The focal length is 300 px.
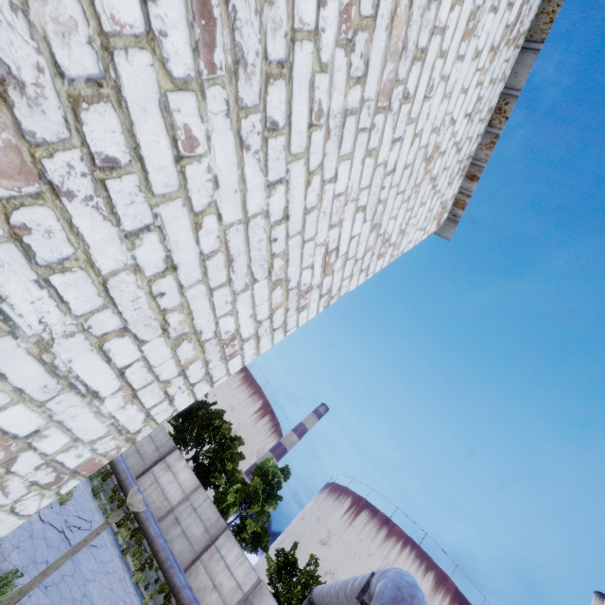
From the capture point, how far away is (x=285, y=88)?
2.35 metres

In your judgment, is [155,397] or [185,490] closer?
[155,397]

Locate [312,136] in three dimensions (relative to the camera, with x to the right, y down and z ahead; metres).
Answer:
(0.09, -1.55, 2.82)

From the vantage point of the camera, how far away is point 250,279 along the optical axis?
10.9ft

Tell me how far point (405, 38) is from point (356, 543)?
87.0m

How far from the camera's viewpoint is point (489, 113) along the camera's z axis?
5.45 m

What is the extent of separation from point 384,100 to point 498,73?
3110 mm

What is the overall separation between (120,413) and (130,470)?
20040 mm

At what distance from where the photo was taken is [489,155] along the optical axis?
5879mm

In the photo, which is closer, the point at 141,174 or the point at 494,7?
the point at 141,174

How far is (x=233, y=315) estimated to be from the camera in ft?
11.4

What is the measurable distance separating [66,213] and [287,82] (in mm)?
1825

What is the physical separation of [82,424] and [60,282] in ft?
5.12

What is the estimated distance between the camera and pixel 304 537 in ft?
243

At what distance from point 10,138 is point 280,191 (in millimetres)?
1900

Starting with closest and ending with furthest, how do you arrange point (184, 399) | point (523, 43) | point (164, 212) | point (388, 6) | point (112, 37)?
point (112, 37)
point (164, 212)
point (388, 6)
point (184, 399)
point (523, 43)

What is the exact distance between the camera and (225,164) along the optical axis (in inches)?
92.6

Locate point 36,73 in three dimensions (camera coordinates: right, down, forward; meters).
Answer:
(-1.25, -1.07, 1.42)

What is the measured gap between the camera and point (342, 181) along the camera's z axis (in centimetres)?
353

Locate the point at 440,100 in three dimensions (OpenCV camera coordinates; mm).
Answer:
(1837, -2695, 4039)

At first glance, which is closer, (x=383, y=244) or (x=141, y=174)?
(x=141, y=174)

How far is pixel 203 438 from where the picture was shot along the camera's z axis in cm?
2355

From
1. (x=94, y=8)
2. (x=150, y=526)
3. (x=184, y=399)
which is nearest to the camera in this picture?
(x=94, y=8)
